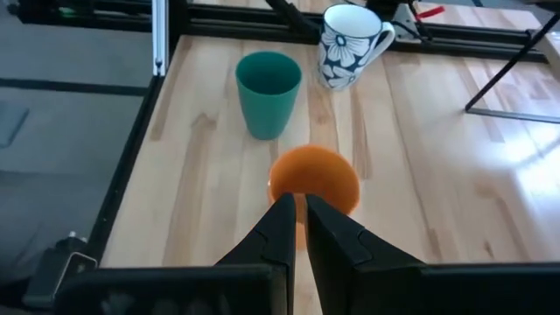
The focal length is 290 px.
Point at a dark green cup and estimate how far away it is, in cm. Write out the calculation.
Position in the image: (267, 71)
Endpoints: (268, 52), (268, 139)
Span in pixels = 139 - 52 = 87 px
True span ≈ 11.4 cm
Distance = focal length × true span / span in pixels = 290 × 11.4 / 87 = 38.0 cm
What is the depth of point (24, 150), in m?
1.220
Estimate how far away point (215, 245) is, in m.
0.321
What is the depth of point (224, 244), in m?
0.322
